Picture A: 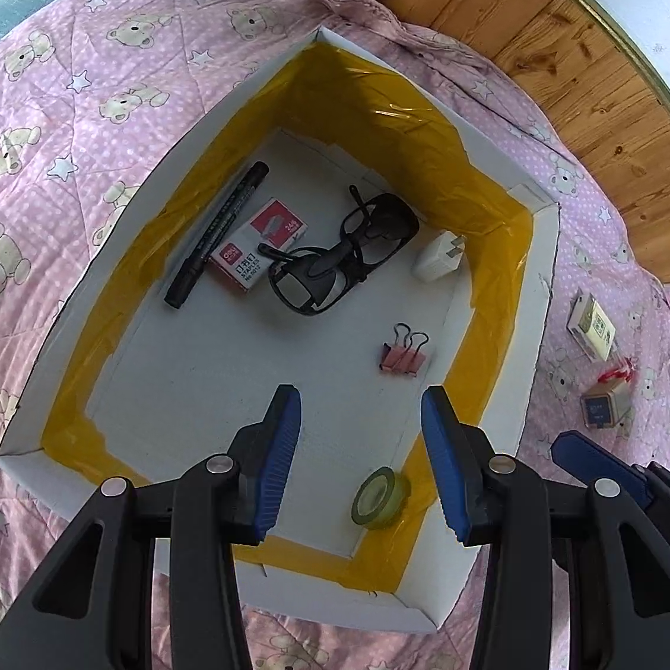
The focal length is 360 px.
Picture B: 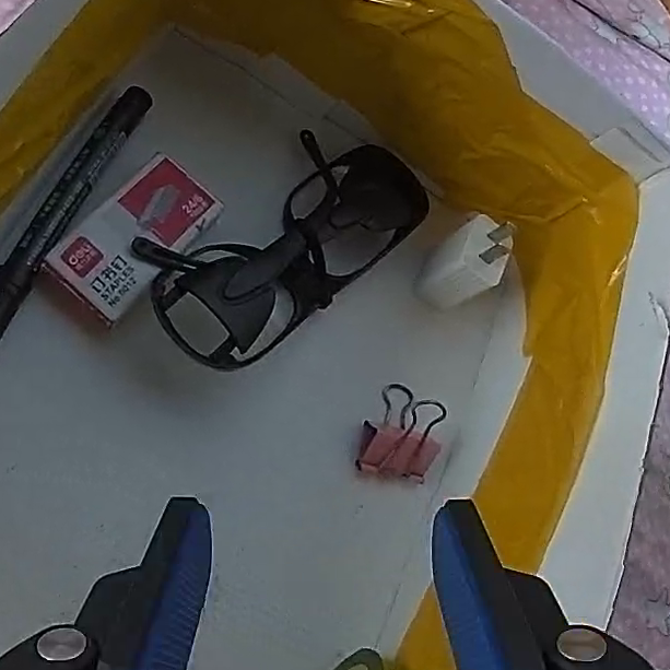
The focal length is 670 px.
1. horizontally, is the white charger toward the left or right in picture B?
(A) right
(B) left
(A)
